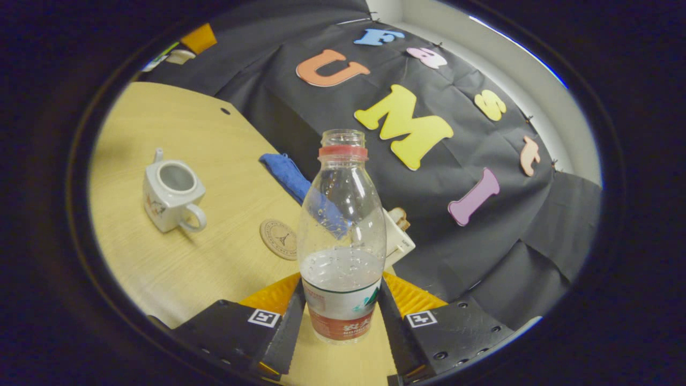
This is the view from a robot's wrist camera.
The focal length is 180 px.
The difference in camera distance, the spot at pixel [335, 71] minus the spot at pixel [347, 150], is 20.3 inches.
The camera is separated from the spot at pixel [417, 250] by 25.5 inches.
The distance of the spot at pixel [347, 150] from the spot at pixel [417, 250] is about 27.1 inches.
Of the spot at pixel [410, 291] and the spot at pixel [477, 273], the shallower in depth is the spot at pixel [410, 291].
In this image, the depth of the spot at pixel [474, 176] is roughly 22.3 inches.
Looking through the camera, the spot at pixel [299, 94] is about 24.4 inches away.
The 3D distance between the spot at pixel [474, 176] and the spot at pixel [410, 291] comes to 27.8 inches.
